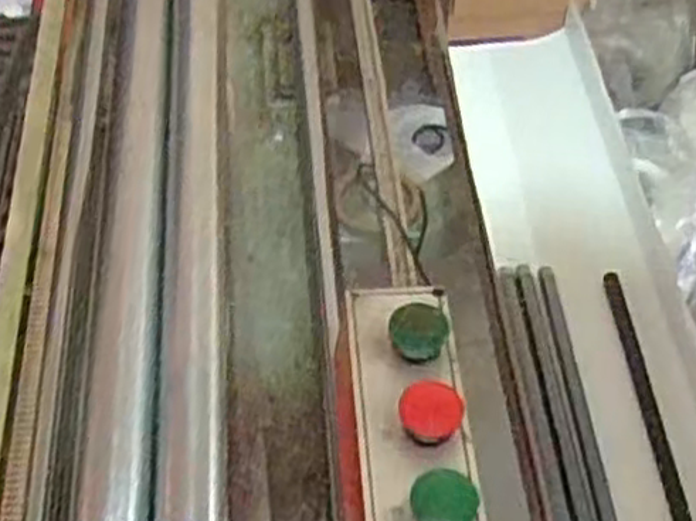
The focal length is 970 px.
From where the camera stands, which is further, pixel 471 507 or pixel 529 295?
pixel 529 295

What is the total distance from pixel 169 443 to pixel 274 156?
0.543 meters

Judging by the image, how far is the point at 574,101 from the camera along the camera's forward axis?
39.20 inches

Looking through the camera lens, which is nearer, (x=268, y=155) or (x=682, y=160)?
(x=268, y=155)

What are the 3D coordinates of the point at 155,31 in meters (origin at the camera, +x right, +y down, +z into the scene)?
(-0.157, -0.186, 0.784)

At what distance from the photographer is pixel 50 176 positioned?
1.068 metres

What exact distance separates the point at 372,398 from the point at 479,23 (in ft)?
4.678

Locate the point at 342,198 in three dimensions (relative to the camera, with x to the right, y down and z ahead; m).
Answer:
(-0.006, -0.067, 1.054)

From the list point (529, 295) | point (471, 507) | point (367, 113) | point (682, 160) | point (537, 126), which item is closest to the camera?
point (471, 507)

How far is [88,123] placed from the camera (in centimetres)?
103.4

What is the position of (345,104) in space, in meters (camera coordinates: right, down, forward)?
(-0.004, -0.180, 1.118)

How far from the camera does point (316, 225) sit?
89.6 centimetres

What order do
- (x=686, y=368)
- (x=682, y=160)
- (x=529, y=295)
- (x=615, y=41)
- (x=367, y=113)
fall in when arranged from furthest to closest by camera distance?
(x=615, y=41), (x=682, y=160), (x=367, y=113), (x=686, y=368), (x=529, y=295)

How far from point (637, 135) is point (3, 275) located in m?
1.146

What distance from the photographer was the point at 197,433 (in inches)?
21.52

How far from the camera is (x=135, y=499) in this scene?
51.7cm

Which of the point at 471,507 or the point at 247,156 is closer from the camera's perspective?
the point at 471,507

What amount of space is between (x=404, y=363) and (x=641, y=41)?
59.81 inches

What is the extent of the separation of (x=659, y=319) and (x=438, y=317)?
0.932ft

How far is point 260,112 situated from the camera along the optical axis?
1.045m

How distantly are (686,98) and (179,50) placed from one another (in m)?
1.200

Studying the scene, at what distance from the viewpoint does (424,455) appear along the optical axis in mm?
591

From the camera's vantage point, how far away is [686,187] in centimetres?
158.8
